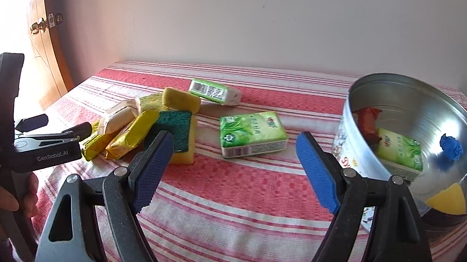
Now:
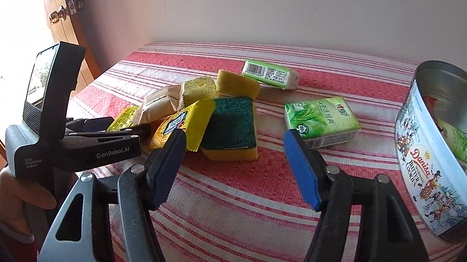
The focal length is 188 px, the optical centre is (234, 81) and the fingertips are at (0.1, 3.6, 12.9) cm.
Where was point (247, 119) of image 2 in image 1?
[184, 128]
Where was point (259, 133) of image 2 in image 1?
[197, 142]
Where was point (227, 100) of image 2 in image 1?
[171, 113]
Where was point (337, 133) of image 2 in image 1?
[262, 142]
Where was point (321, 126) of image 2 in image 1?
[247, 136]
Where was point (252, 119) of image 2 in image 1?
[188, 129]
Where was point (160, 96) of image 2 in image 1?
[119, 109]
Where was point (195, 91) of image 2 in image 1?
[148, 105]
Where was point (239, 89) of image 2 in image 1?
[180, 104]
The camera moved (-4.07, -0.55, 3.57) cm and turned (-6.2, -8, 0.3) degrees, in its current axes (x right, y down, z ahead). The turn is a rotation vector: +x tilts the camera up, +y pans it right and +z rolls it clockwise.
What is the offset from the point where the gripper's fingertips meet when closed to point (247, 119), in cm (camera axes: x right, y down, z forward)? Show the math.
In image 1: (184, 128)
Lens distortion: too large to triangulate
Estimated depth ≈ 17.9 cm
Right of the camera = (x − centre x) × depth ÷ focal length = (247 − 234) × 17.9 ÷ 188 = 1.2 cm
Down from the camera = (y − centre y) × depth ÷ focal length = (119 − 81) × 17.9 ÷ 188 = 3.6 cm
Offset = (right, down, depth) − fingertips = (1.2, 3.6, 17.9) − (0.1, 3.6, 12.9) = (1.1, 0.0, 5.0) cm
Would closing now pinch that exact spot? no
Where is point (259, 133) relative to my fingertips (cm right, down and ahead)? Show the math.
In image 1: (197, 142)
Lens distortion: too large to triangulate
Estimated depth ≈ 19.9 cm
Right of the camera ≈ 2.7 cm
Down from the camera ≈ 5.8 cm
Offset = (right, down, depth) − fingertips = (2.7, 5.8, 19.9) − (0.1, 3.6, 12.9) = (2.6, 2.2, 7.0) cm
Would closing now pinch that exact spot? no
